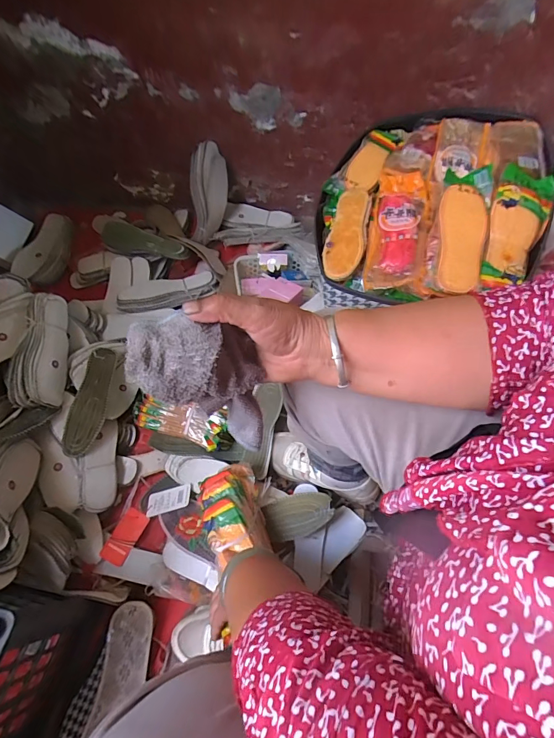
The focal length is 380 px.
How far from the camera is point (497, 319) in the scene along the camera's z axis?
300mm

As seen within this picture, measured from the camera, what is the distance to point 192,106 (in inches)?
35.36

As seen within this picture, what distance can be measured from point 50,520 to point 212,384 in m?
0.565

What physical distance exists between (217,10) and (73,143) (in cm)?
50.0

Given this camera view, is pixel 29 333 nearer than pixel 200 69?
Yes

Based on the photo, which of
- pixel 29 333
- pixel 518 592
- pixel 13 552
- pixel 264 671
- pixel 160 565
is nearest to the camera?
pixel 518 592

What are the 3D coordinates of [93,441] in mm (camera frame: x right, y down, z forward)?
(-353, 139, 732)

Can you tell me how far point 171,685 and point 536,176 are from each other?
0.836 meters

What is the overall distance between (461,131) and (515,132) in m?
0.089

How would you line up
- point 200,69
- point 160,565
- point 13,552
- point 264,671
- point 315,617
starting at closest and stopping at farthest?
point 264,671, point 315,617, point 13,552, point 160,565, point 200,69

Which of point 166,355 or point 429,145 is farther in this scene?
point 429,145

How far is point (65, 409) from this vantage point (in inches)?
29.48

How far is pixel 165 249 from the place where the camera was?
950 mm

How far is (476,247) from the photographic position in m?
0.575

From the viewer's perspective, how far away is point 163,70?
844mm

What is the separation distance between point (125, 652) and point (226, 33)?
45.34 inches

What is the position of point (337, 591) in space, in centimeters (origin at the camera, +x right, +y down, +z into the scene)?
(10.5, 38.6, 65.9)

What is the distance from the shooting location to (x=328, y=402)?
14.75 inches

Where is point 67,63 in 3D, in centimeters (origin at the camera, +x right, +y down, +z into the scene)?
(-46.3, -67.7, 84.0)

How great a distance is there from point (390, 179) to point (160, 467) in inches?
27.25

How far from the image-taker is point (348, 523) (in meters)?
0.690

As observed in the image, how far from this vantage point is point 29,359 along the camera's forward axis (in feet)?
2.405

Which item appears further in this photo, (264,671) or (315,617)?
(315,617)
